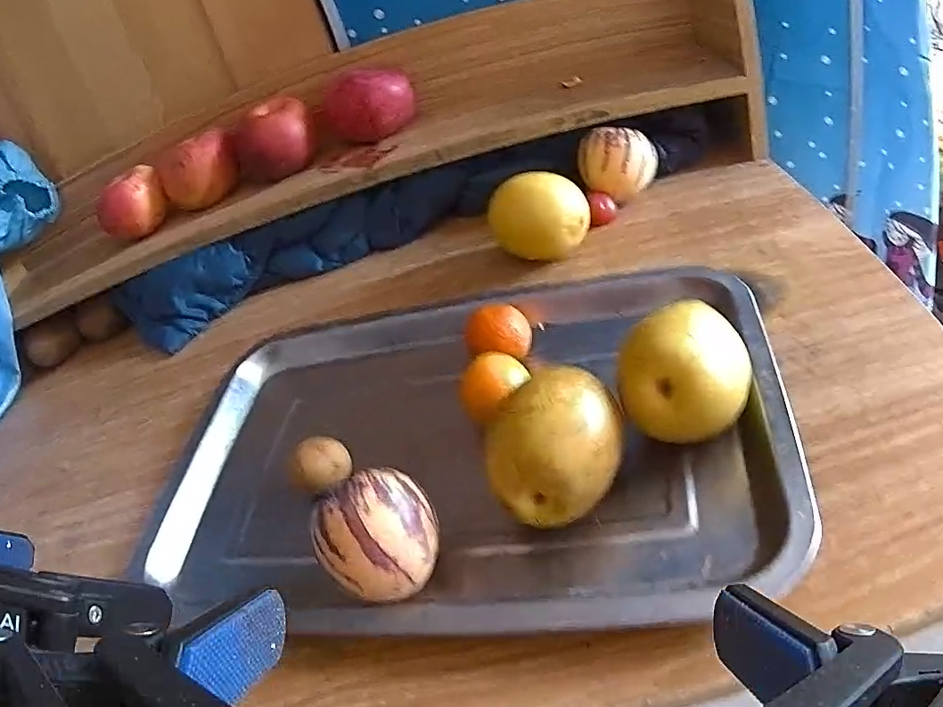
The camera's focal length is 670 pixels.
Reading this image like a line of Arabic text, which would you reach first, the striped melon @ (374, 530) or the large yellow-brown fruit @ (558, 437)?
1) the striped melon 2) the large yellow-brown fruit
2
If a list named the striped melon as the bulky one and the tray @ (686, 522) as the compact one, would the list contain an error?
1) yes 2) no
1
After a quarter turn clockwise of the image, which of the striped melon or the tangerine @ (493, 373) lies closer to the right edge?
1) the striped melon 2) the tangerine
2
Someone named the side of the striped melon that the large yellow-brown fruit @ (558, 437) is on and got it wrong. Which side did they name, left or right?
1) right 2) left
2
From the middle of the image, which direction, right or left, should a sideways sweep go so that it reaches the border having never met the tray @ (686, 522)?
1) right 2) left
2
